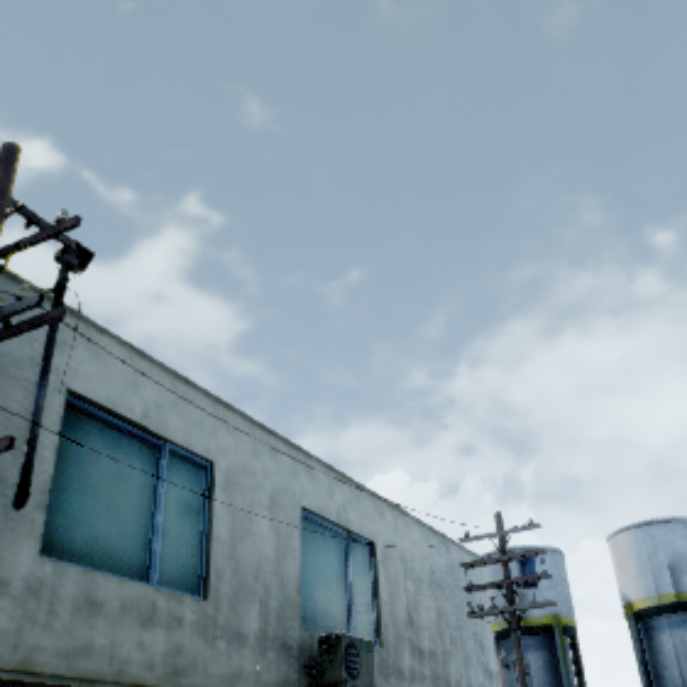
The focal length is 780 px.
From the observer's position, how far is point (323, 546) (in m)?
17.3

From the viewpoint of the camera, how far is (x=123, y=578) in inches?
463

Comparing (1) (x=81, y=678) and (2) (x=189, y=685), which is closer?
(1) (x=81, y=678)

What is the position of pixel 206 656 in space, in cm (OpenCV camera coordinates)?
(-211, 489, 1266)

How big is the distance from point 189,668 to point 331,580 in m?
5.37

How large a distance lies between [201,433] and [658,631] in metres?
24.3

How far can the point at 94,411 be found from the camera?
39.8ft

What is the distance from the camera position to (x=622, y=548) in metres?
32.5

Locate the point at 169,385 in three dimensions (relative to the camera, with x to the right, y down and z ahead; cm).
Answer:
(-295, 69, 1367)

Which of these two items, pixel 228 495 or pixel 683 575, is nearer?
pixel 228 495

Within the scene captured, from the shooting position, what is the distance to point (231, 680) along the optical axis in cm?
1302

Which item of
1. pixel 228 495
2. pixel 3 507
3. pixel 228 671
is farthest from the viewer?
pixel 228 495

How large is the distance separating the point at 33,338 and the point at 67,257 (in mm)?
1410

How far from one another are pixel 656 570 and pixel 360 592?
18.0 metres

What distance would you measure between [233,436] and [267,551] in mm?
2238

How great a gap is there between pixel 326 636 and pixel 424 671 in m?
5.63

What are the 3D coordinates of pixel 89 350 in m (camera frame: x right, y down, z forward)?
(-3.83, 0.09, 12.14)

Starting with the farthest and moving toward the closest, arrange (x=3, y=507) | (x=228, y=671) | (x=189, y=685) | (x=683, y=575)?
1. (x=683, y=575)
2. (x=228, y=671)
3. (x=189, y=685)
4. (x=3, y=507)

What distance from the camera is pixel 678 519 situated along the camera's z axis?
1248 inches

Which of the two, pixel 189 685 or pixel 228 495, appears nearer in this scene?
pixel 189 685

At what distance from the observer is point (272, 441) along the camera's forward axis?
16.2 m

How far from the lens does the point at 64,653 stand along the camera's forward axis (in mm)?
10306

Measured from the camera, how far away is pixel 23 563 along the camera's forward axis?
33.2 ft
